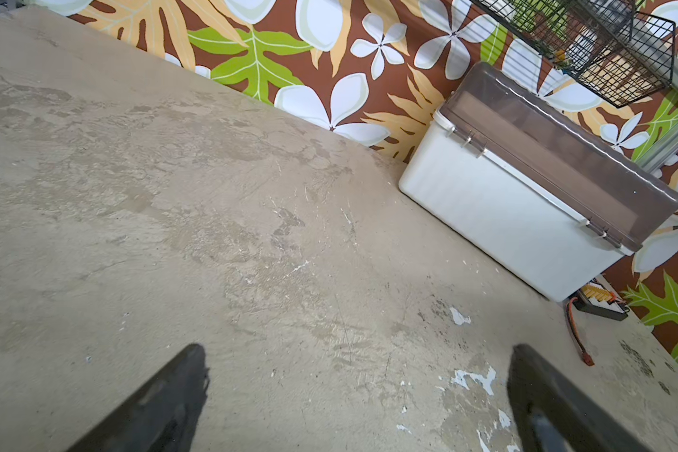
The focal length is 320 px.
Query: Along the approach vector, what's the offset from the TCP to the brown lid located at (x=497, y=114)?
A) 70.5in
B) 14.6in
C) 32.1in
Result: B
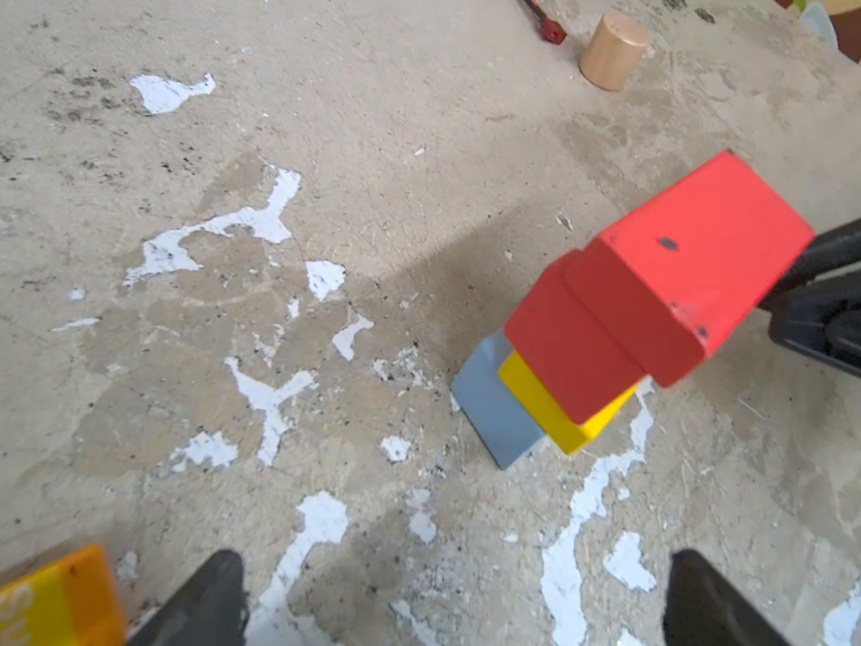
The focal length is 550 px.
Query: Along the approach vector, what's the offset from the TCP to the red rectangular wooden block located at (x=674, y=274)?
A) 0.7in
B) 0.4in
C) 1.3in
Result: C
